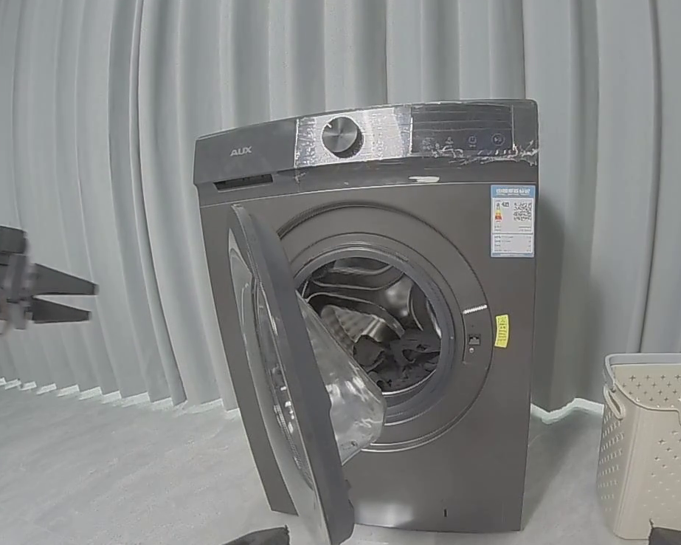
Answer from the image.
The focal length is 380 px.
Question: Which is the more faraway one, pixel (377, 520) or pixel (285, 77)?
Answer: Looks like pixel (285, 77).

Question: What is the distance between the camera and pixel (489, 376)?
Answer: Pixel (489, 376) sits about 59.1 centimetres away.

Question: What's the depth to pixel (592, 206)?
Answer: Estimated at 96.6 centimetres.

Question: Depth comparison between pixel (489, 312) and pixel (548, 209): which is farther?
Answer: Pixel (548, 209) is further.

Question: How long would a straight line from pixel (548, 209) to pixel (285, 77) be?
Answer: Estimated: 87.2 centimetres.

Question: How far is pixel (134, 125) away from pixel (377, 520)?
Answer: About 146.2 centimetres.

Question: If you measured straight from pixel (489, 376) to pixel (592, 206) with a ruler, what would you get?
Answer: Best guess: 72.3 centimetres.

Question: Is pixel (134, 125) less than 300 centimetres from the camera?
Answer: yes

